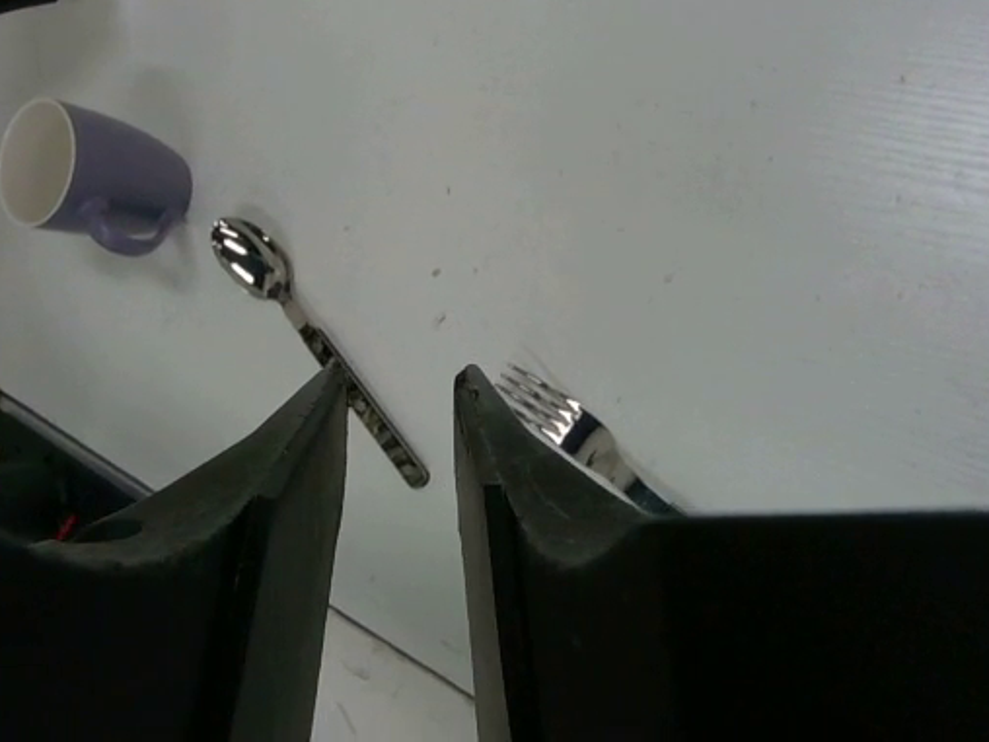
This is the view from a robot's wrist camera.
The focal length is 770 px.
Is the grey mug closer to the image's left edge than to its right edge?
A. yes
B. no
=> A. yes
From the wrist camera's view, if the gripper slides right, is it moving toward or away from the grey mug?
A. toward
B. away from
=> B. away from
